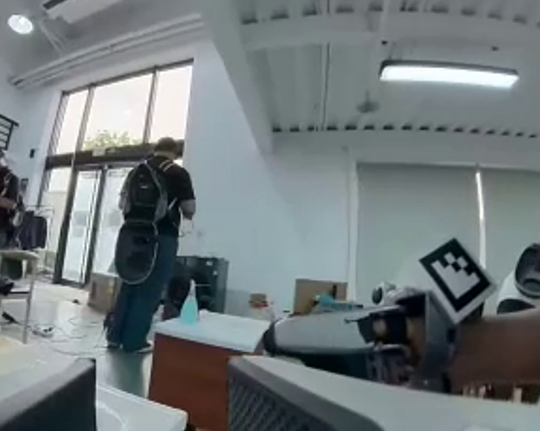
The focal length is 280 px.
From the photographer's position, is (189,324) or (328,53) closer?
(189,324)

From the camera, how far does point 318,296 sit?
3474 mm

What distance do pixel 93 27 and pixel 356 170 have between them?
5.811 meters

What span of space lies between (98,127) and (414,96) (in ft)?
17.455

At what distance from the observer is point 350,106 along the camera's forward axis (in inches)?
133.88

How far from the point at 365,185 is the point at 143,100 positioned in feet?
13.534

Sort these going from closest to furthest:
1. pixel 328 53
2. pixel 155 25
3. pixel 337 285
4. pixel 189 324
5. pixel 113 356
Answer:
pixel 189 324 < pixel 113 356 < pixel 328 53 < pixel 337 285 < pixel 155 25

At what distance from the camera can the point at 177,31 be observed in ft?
14.265

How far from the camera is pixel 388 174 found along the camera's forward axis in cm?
402.0

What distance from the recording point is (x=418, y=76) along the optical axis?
2.087 metres

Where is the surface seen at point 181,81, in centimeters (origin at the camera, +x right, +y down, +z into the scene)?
(-149.7, -250.0, 481.5)

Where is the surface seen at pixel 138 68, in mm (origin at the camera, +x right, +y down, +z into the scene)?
(-2480, -3060, 4980)

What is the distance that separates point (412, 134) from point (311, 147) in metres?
1.405

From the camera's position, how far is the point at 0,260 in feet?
3.821

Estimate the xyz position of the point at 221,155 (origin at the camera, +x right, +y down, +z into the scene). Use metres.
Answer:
(-0.691, -0.897, 4.155)

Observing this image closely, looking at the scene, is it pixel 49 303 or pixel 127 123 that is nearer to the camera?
pixel 49 303

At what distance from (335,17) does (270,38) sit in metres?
0.521

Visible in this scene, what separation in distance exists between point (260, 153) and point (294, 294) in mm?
1978

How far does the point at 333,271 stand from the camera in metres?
3.743

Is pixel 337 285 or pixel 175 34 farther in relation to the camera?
pixel 175 34

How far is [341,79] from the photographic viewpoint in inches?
113.33

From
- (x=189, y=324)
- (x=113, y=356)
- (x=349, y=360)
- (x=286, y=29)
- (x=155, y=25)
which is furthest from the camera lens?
(x=155, y=25)

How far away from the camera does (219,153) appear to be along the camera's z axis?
416.8cm
